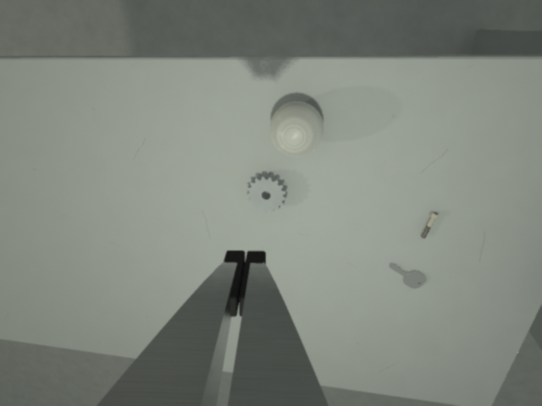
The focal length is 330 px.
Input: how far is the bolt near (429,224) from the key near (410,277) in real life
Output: around 3 in
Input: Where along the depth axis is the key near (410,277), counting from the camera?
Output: around 17 in
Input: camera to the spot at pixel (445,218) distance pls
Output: around 16 in
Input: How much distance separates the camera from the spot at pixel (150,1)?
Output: around 46 in
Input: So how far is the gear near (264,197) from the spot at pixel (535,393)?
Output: around 84 in
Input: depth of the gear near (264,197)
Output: around 16 in
